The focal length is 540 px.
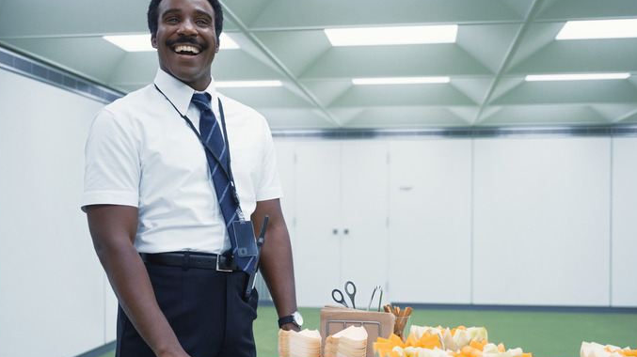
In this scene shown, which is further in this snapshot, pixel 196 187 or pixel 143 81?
pixel 143 81

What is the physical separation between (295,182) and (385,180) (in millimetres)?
1137

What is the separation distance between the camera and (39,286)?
12.4 ft

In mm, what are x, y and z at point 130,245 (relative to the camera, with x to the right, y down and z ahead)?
(-403, 144, 1160)

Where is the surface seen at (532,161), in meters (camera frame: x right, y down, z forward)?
(2.62, -0.21, 6.63)

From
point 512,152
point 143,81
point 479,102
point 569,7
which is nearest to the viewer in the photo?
point 569,7

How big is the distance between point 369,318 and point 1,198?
297 cm

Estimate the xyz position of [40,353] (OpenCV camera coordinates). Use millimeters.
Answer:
(-1936, 1225, 3782)

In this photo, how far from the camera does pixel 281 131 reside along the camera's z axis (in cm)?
701

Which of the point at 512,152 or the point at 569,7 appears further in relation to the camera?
the point at 512,152

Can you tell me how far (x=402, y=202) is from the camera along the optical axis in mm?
6767

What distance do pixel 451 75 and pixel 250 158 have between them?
9.36 ft

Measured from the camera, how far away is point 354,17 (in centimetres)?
282

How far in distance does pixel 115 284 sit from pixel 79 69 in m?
3.28

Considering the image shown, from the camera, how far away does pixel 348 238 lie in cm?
685

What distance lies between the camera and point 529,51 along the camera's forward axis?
3614 mm

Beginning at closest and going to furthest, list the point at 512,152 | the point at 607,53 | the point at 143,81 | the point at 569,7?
the point at 569,7, the point at 607,53, the point at 143,81, the point at 512,152

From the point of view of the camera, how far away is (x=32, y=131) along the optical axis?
12.2 feet

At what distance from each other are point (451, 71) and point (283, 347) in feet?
10.1

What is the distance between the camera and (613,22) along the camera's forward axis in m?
3.29

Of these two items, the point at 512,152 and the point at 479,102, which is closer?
the point at 479,102

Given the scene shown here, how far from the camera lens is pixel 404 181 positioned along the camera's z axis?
6.78 metres

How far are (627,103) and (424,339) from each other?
192 inches
